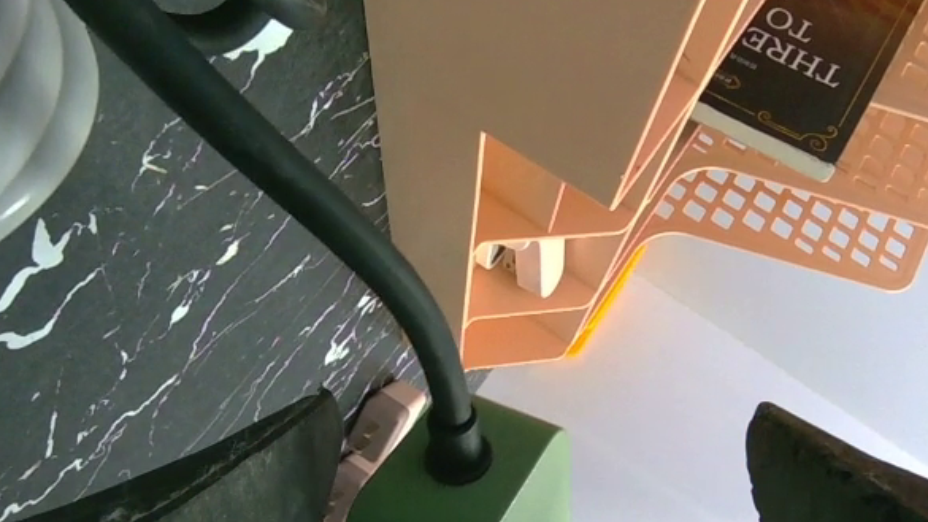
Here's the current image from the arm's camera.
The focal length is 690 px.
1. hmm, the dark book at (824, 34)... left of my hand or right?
right
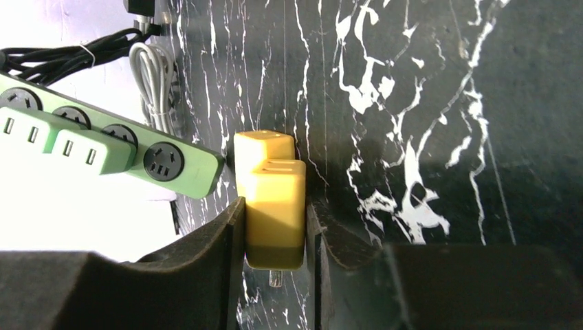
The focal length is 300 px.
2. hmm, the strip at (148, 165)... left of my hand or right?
left
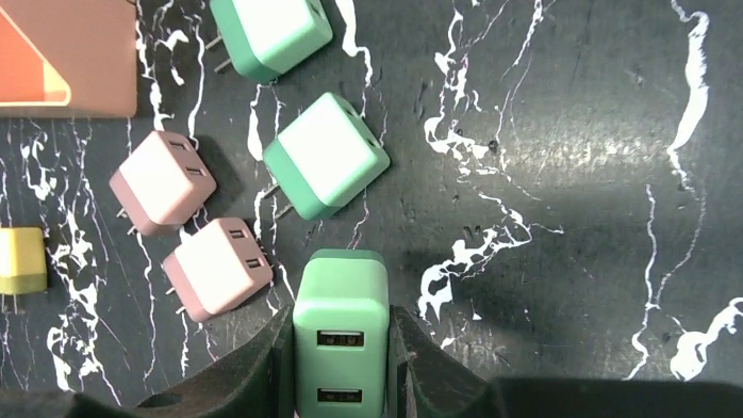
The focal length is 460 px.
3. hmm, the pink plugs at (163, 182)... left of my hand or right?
left
